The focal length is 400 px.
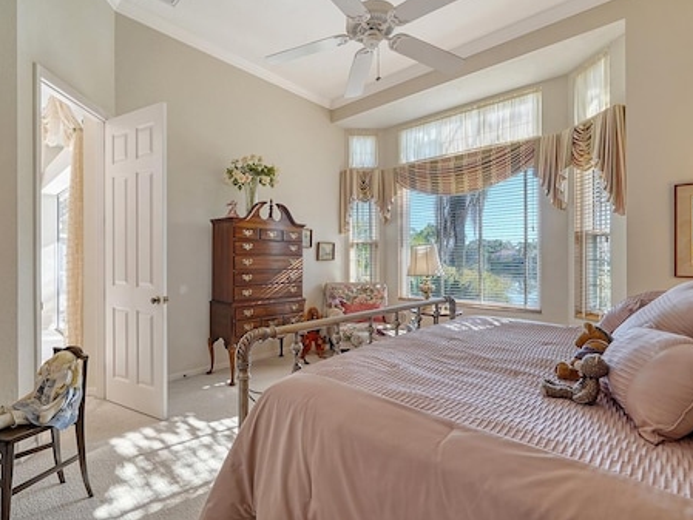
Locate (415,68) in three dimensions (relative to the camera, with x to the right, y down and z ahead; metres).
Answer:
(0.76, -2.19, 4.63)

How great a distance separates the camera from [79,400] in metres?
1.99

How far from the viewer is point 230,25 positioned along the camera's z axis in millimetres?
3795

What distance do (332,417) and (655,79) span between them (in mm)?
3698

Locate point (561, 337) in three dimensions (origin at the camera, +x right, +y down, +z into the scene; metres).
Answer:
(1.13, 0.41, 2.26)

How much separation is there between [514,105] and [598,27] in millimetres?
1184

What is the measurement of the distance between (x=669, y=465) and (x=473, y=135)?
4.61 meters

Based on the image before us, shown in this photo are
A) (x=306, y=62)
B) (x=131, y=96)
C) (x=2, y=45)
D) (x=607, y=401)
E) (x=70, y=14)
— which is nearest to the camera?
(x=607, y=401)

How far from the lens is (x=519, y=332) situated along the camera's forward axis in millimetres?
2368

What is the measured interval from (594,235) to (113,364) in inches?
181

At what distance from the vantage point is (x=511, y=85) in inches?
180

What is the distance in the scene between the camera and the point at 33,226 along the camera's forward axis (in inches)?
91.7

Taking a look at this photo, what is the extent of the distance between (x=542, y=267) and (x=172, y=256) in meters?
3.91

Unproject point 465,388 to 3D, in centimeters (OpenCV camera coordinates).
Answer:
(39, 43, 139)

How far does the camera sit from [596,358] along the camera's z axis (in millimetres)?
1355

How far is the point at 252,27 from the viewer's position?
12.5 feet

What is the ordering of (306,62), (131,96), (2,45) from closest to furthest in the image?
(2,45) → (131,96) → (306,62)

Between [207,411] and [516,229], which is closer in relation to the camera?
[207,411]

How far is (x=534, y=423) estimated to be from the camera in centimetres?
113

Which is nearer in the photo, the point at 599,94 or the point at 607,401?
the point at 607,401

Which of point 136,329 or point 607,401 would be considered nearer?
point 607,401

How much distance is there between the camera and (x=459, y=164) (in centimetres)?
505

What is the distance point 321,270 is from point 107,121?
3.22 meters
